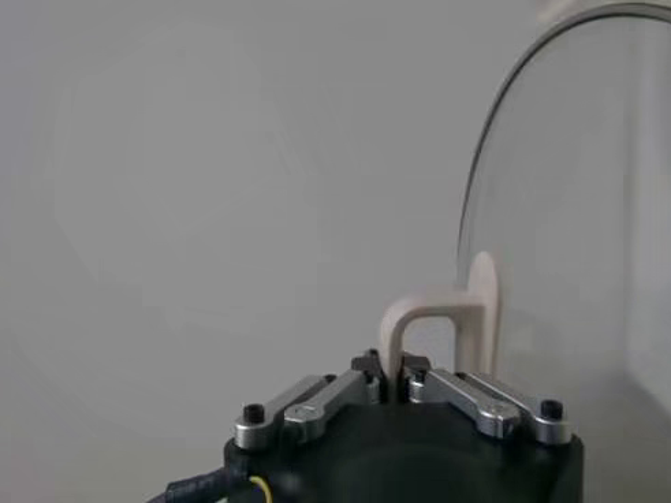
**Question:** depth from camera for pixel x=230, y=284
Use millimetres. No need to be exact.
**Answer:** 653 mm.

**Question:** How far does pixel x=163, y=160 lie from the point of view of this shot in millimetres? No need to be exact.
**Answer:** 631 mm.

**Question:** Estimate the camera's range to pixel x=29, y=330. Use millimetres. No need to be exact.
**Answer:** 715 mm.

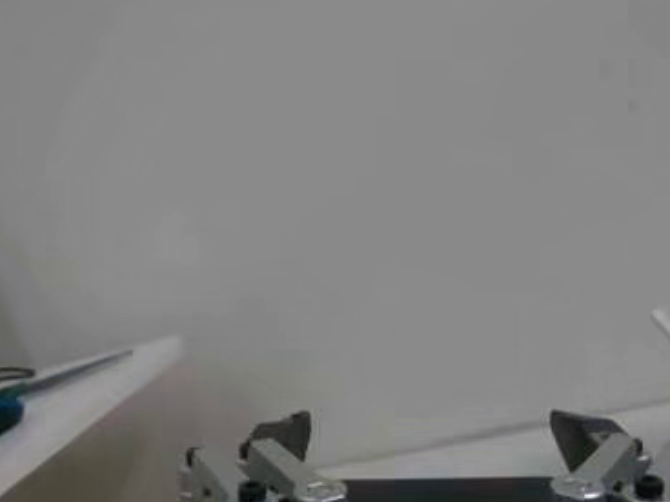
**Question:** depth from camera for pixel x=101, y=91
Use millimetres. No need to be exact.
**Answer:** 735 mm.

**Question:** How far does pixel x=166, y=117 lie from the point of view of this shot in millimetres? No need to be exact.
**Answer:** 720 mm.

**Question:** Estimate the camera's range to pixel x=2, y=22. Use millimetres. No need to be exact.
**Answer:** 754 mm.

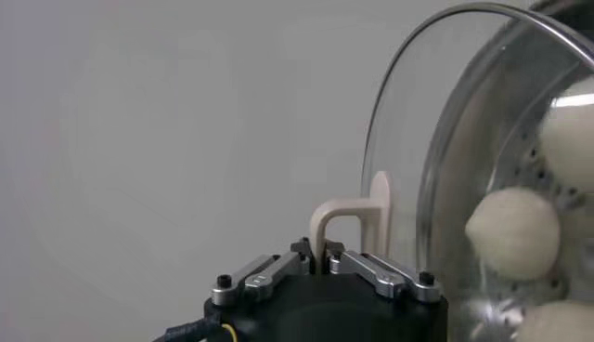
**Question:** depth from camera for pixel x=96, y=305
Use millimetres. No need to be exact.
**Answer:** 577 mm.

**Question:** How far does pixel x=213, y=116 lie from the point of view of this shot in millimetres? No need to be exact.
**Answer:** 532 mm.

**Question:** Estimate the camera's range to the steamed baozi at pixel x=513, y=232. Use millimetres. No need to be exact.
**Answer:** 256 mm.

